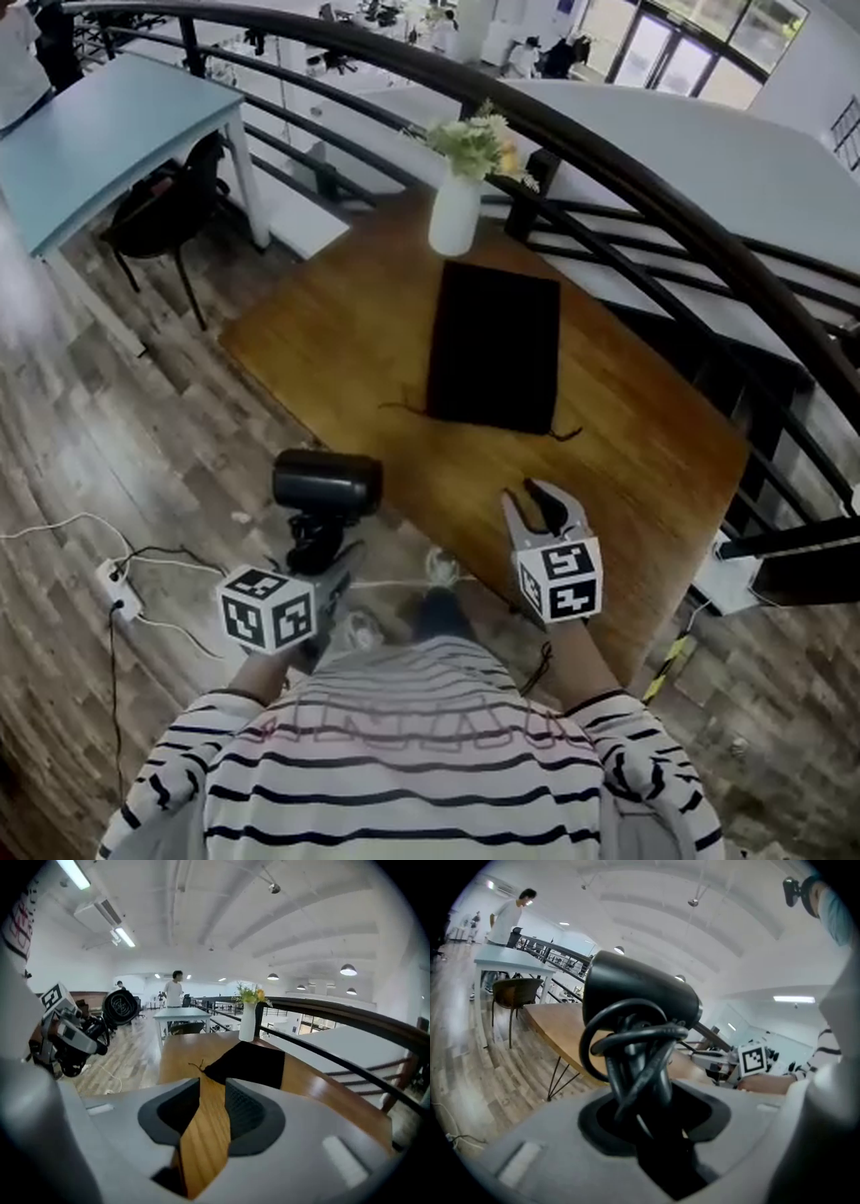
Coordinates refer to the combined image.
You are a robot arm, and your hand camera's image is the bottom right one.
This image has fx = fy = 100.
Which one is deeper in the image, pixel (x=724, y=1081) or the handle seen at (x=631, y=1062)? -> pixel (x=724, y=1081)
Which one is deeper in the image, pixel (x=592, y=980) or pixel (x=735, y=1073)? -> pixel (x=735, y=1073)
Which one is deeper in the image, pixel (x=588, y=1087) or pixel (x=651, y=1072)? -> pixel (x=588, y=1087)
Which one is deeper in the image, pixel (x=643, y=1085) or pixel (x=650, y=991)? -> pixel (x=650, y=991)
